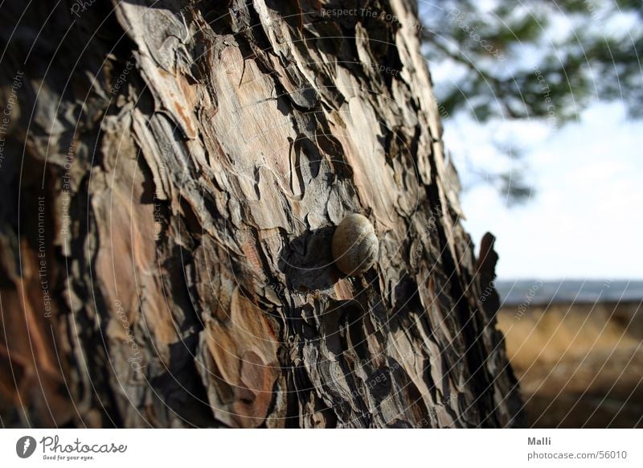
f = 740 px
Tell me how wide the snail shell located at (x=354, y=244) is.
0.016 meters

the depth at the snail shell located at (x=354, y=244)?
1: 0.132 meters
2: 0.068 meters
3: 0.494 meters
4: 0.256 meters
4

